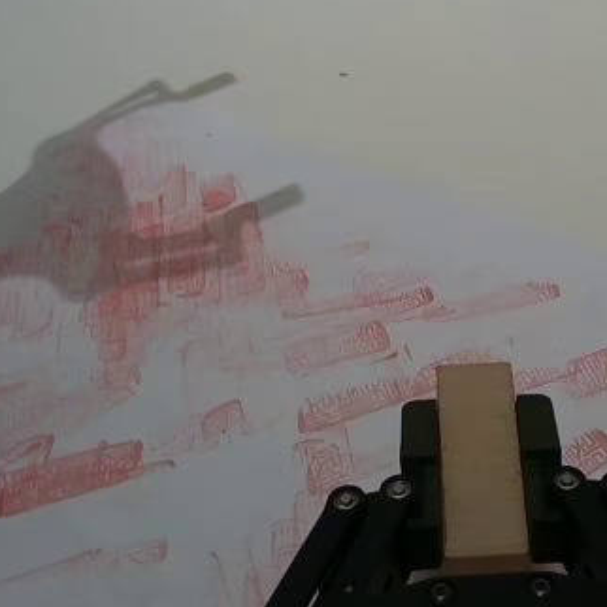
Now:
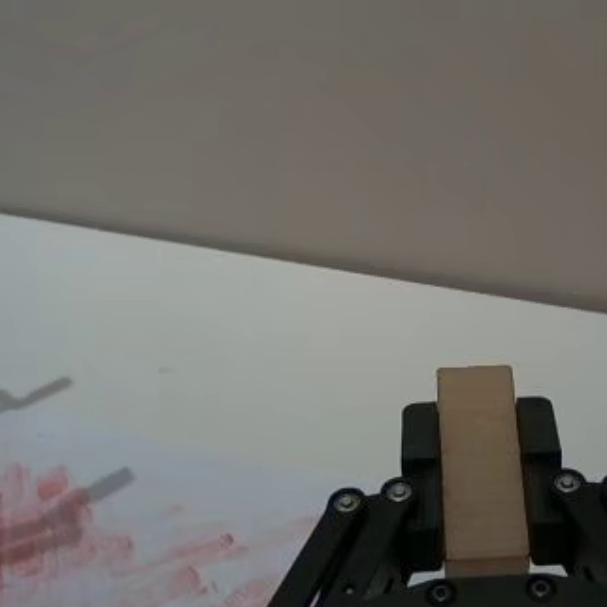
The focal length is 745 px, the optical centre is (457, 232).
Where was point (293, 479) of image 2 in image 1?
[511, 231]
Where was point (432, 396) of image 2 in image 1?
out of view
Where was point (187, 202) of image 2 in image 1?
out of view
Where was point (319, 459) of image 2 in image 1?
[547, 209]
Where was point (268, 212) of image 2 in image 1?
out of view
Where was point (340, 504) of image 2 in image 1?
on the gripper
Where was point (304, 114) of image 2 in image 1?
out of view
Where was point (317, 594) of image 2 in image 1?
on the gripper
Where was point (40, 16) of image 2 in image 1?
out of view
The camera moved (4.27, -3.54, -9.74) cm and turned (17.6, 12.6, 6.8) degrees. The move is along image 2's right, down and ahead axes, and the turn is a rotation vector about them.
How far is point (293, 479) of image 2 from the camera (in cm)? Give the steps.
Match in image 1: (511, 231)
Lens distortion: small
With the camera's turn undone = (511, 231) rotated by (-17.6, -12.6, -6.8) degrees = (358, 472)
Shift in x = 358 − 293 = 65 px
Pixels from centre = 358 − 457 = -99 px
Depth = (focal length × move right − pixels from centre × move ahead) ÷ shift = (745 × 4.27 − (-99) × (-9.74)) ÷ 65 = (3181.15 − 964.26) ÷ 65 = 2216.89 ÷ 65 = 34.1 cm
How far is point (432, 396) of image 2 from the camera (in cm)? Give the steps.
Match in image 1: out of view, so can't triangulate
Estimated depth ≈ 37.8 cm
